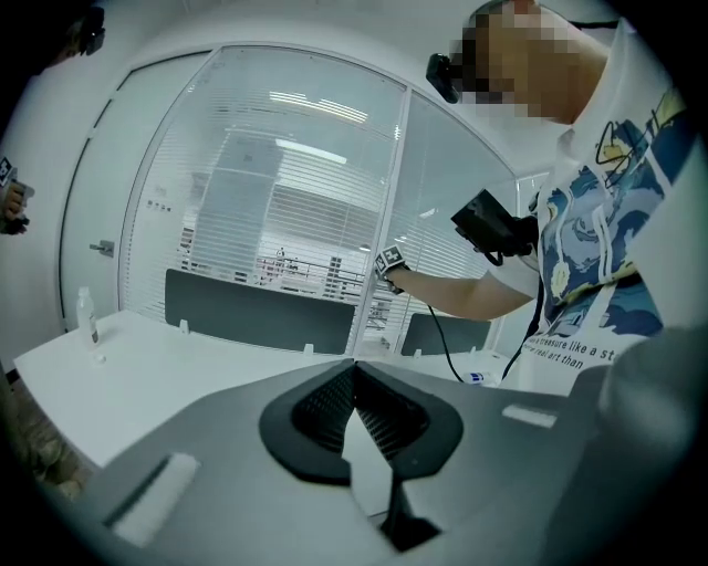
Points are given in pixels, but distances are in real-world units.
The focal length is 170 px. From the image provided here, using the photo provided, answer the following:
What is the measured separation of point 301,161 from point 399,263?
57.5cm

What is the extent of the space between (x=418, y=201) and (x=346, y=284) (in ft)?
1.819

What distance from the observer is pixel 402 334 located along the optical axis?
794 millimetres

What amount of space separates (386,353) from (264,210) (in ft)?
2.791

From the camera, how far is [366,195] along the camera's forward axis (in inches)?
27.19

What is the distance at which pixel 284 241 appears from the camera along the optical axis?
61.1 cm

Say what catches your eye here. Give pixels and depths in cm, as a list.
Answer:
- blinds [277, 221]: 59.5 cm

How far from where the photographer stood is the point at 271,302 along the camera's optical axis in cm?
58.7

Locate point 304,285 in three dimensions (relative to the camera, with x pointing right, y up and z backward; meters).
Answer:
(-0.195, -0.024, -0.651)

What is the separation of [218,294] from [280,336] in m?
0.288

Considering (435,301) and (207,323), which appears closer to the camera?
(435,301)

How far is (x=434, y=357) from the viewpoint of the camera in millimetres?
831

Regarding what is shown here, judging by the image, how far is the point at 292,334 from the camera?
0.623m

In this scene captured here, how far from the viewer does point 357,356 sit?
737mm

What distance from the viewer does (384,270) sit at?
55.1cm

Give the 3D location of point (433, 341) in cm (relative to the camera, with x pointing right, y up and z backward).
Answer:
(43.9, -33.9, -83.7)

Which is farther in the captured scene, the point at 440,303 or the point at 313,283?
the point at 313,283

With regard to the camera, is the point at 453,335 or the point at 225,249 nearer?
the point at 225,249
